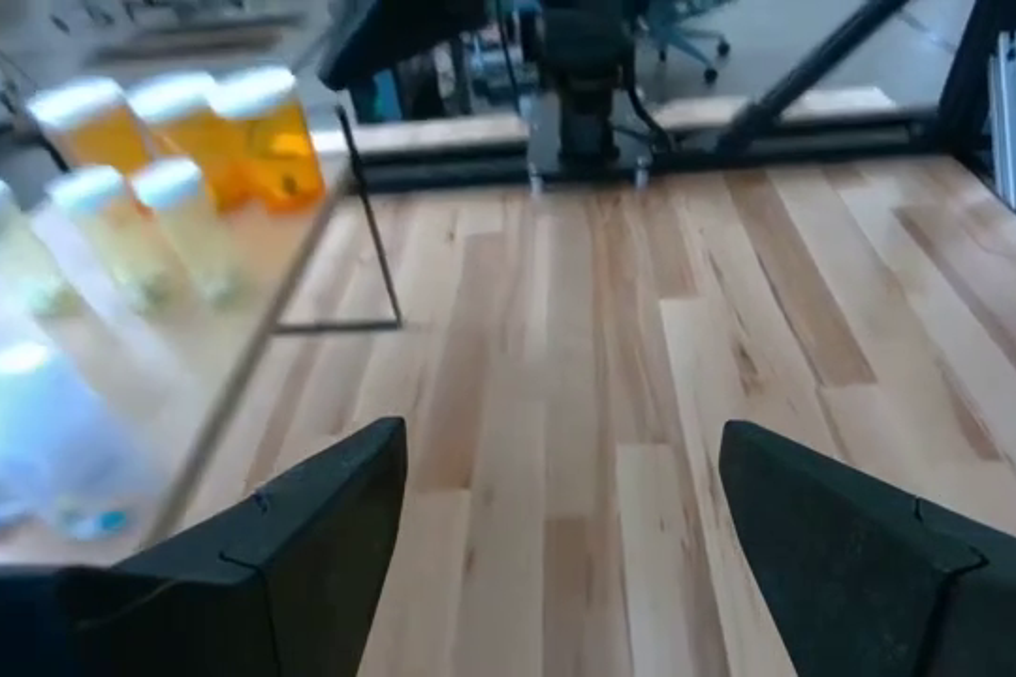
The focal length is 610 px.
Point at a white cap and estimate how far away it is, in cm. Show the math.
Location: (251, 93)
Edge pixels: (212, 106), (295, 78)
Size in the image = sqrt((295 - 212)^2 + (106 - 78)^2) = 88 px
Real size ≈ 4.4 cm
Distance = focal length * real size / size in the image = 610 * 4.4 / 88 = 30.5 cm
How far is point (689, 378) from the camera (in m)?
0.41
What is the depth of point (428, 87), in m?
2.06
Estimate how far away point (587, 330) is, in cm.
46.1
